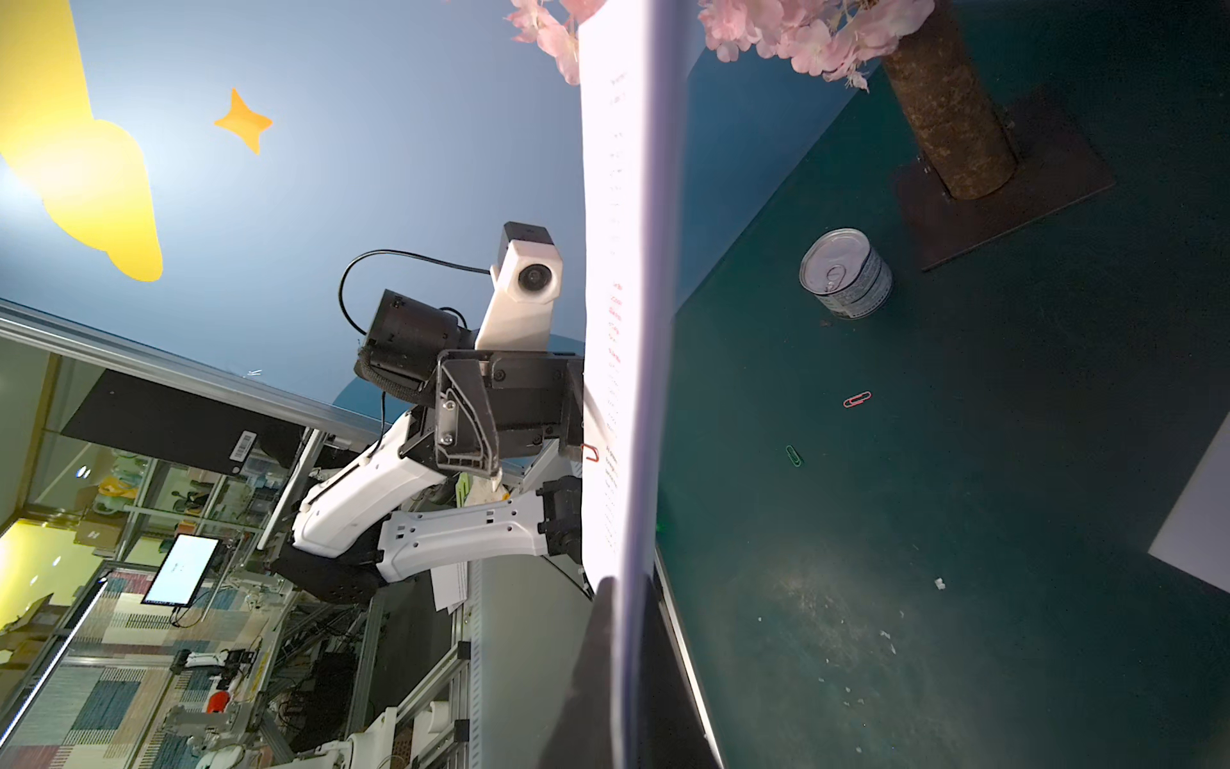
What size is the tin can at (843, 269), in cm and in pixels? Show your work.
Real size ≈ 9.6 cm
Opposite edges: (815, 243), (881, 304)
Apparent size = √((881 - 815)² + (304 - 243)²) = 90 px
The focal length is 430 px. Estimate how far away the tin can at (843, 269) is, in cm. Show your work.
Depth = focal length × real size / apparent size = 430 × 9.6 / 90 = 45.9 cm
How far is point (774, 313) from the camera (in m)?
0.603
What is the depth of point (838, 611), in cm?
40.1
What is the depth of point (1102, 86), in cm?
39.6
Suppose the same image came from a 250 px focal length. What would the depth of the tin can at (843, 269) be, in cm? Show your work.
Depth = focal length × real size / apparent size = 250 × 9.6 / 90 = 26.7 cm
